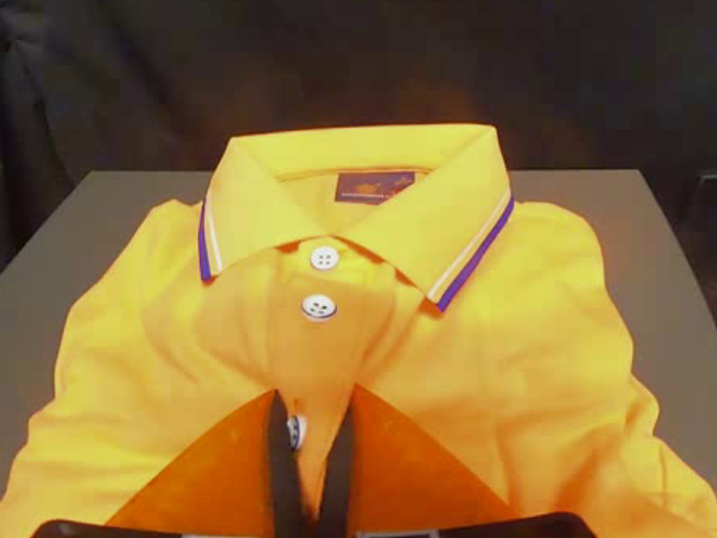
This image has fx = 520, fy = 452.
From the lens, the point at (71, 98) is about 65.0 centimetres away.
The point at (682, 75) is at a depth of 60.2 centimetres.
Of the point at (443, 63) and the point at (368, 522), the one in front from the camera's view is the point at (368, 522).
